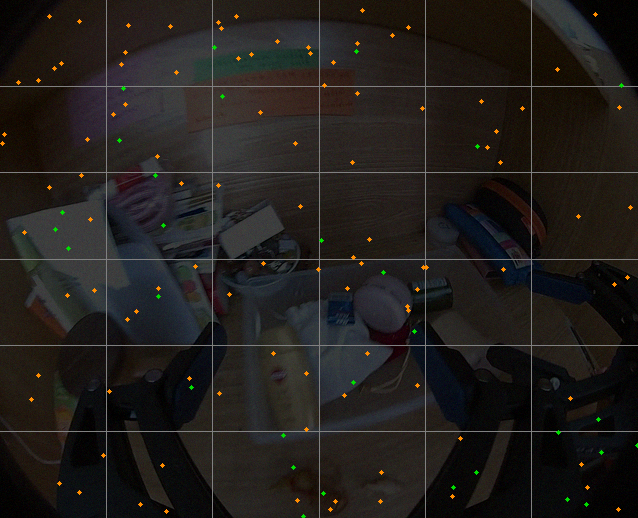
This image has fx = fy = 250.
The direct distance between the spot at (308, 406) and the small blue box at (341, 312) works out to 9.4 cm.
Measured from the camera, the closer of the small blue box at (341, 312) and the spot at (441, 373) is the spot at (441, 373).
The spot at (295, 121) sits 26.7 cm from the camera.
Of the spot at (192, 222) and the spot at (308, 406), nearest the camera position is the spot at (308, 406).
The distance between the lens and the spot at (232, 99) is 22.7 cm.
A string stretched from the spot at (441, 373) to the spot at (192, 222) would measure 23.6 cm.
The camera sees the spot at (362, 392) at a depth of 21.9 cm.
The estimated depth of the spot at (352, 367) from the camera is 20.6 cm.
